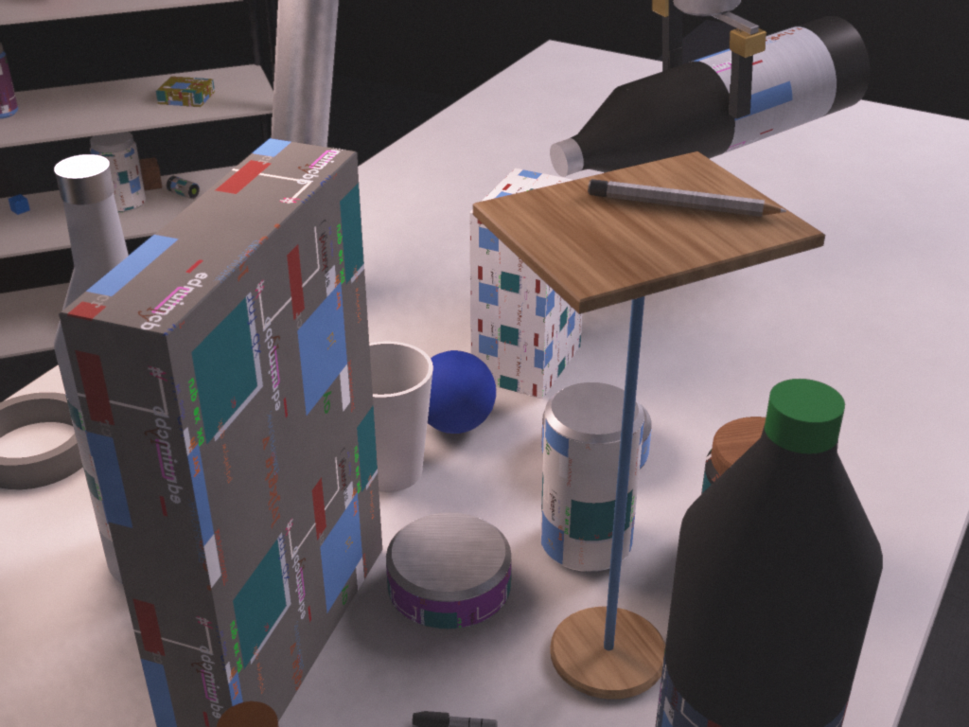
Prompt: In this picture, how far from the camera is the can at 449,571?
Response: Roughly 79.5 centimetres

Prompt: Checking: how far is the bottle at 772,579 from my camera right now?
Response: Roughly 49.5 centimetres

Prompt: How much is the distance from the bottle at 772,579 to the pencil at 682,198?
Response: Roughly 20.5 centimetres

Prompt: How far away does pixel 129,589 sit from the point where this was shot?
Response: Roughly 64.1 centimetres

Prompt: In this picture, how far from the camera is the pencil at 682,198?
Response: Roughly 60.4 centimetres

